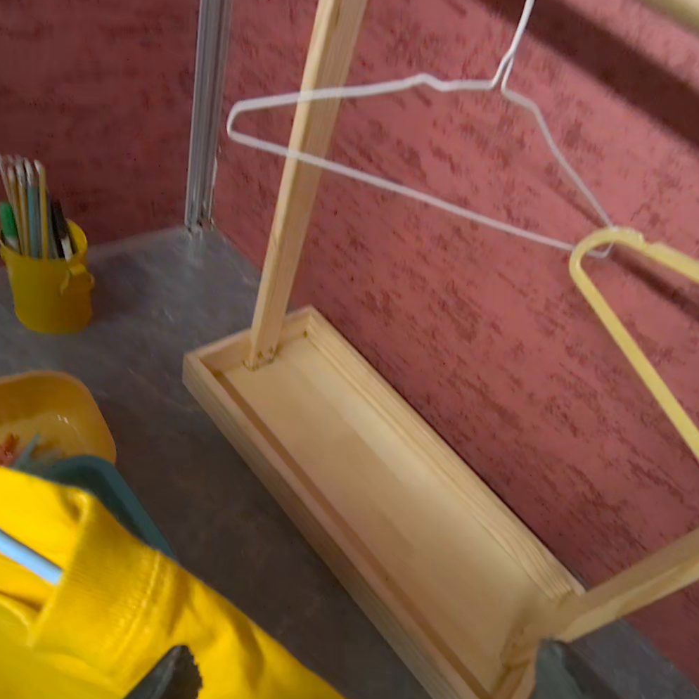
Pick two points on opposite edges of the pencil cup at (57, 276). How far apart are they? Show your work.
True span: about 9.8 cm
Edge pixels: (10, 286), (88, 271)
Apparent span = sqrt((88 - 10)^2 + (286 - 271)^2) = 79 px
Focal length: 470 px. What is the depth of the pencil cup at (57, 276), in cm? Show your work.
Depth = focal length * true span / apparent span = 470 * 9.8 / 79 = 58.3 cm
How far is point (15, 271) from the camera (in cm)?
58.7
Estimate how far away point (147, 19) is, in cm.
66.2
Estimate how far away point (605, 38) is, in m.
0.438
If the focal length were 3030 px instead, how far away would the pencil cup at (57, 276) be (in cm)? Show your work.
Depth = focal length * true span / apparent span = 3030 * 9.8 / 79 = 375.9 cm
